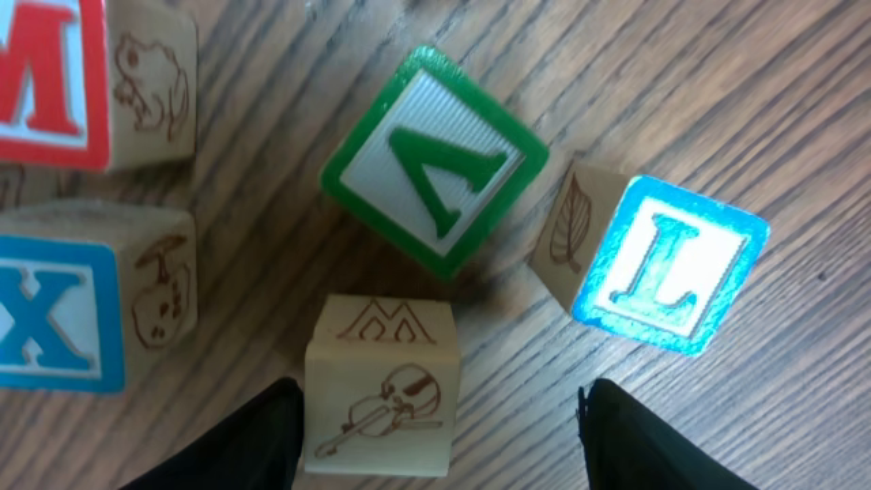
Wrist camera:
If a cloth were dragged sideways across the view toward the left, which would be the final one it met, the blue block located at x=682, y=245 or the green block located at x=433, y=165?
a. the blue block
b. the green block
b
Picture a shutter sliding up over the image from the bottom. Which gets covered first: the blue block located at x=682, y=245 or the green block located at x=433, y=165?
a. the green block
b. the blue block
b
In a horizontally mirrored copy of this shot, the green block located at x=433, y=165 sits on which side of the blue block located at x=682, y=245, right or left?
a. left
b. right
b
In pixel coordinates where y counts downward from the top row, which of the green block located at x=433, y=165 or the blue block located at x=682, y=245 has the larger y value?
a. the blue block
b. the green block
a
